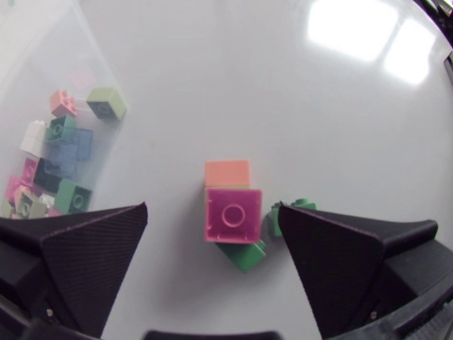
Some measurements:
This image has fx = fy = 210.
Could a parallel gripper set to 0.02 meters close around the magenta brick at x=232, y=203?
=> no
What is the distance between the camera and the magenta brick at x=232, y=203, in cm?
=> approximately 11.7 centimeters
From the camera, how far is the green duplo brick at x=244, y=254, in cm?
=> approximately 12.5 centimeters
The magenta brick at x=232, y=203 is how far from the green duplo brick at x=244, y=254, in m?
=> approximately 0.038 meters
